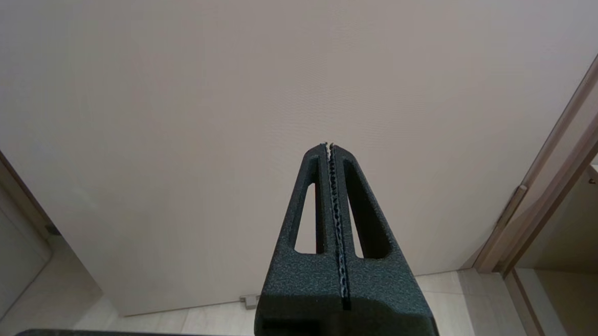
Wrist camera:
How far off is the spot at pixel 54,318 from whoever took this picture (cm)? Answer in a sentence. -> Relative to the camera, the spot at pixel 54,318 sits at a depth of 80.1 cm.
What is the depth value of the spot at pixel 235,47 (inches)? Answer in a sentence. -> The range from the camera to the spot at pixel 235,47 is 16.0 in.
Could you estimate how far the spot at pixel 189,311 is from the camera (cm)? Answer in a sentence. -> The range from the camera to the spot at pixel 189,311 is 79.6 cm.
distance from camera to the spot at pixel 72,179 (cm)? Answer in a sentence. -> The z-distance from the camera to the spot at pixel 72,179 is 49.6 cm.
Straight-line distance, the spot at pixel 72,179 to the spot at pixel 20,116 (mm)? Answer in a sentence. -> The spot at pixel 20,116 lies at a distance from the spot at pixel 72,179 of about 115 mm.
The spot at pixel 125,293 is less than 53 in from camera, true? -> Yes
